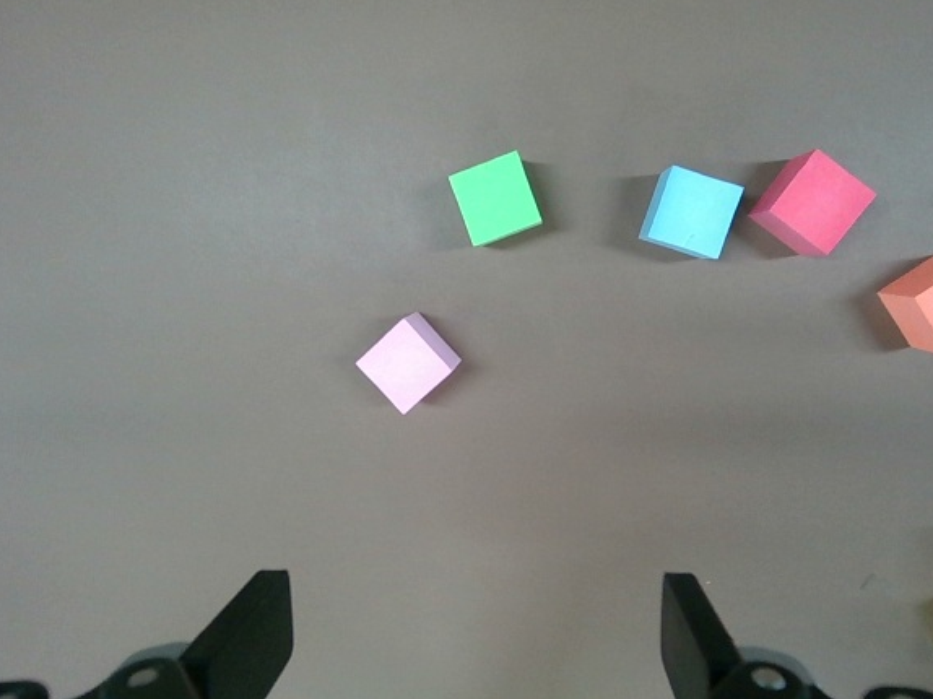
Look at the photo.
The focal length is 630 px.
Question: What's the distance from my viewpoint to the green block near <494, 192>? A rough figure will do.
Answer: 51 cm

Question: How wide is the blue block near <693, 208> where the fingers would close on it? A rough figure will do.
Answer: 6 cm

Question: Do you know how wide the green block near <494, 192> is? A rough figure will do.
Answer: 6 cm

Question: Please tell me the depth of the blue block near <693, 208> as seen from the camera. A rough figure will do.
Answer: 51 cm

